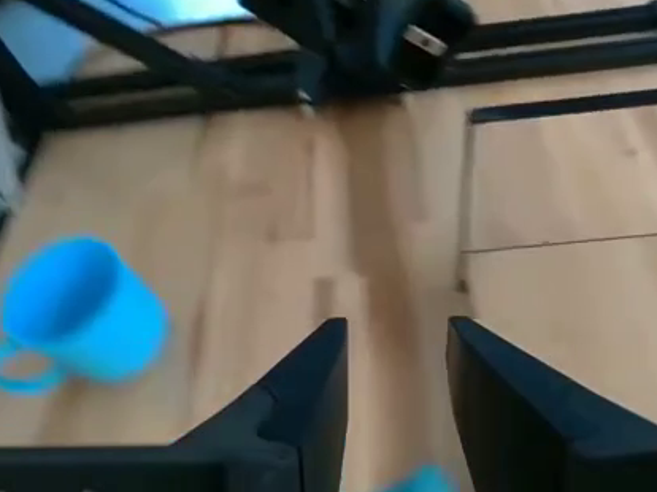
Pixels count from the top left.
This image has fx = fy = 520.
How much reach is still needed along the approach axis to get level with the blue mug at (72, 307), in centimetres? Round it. 26 cm
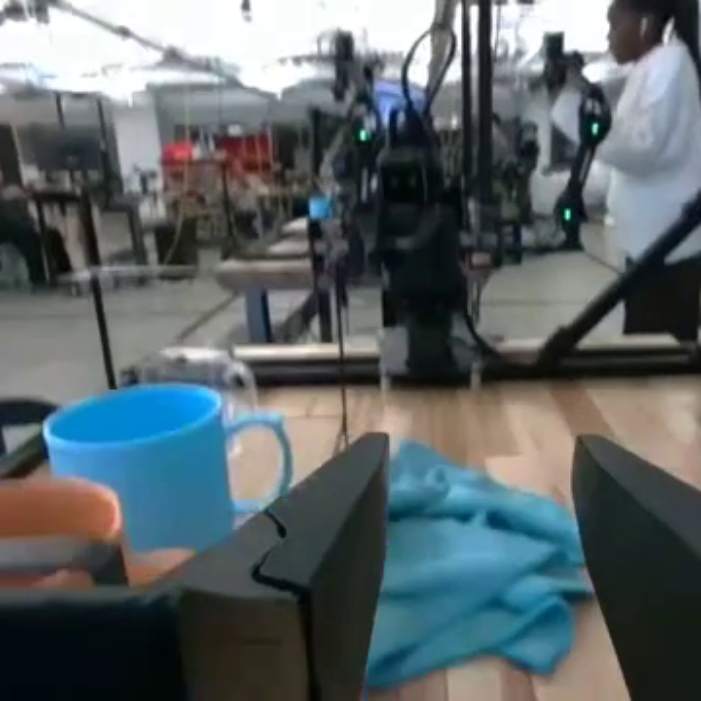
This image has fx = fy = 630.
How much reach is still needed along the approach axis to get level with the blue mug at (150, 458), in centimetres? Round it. 18 cm
